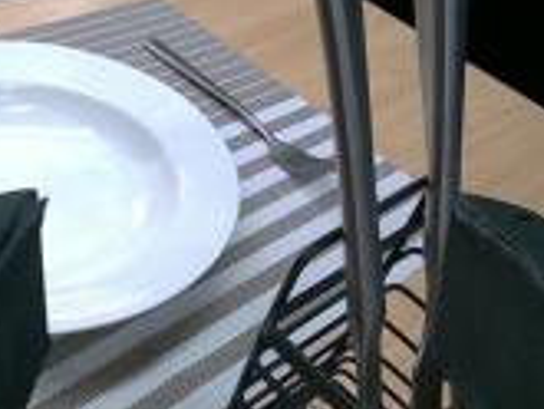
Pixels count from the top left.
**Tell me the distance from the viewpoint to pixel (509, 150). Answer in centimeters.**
Roughly 52.4 centimeters from the viewpoint.

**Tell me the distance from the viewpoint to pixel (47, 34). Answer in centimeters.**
Roughly 49.0 centimeters from the viewpoint.

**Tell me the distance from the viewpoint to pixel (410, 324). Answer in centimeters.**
Roughly 37.3 centimeters from the viewpoint.

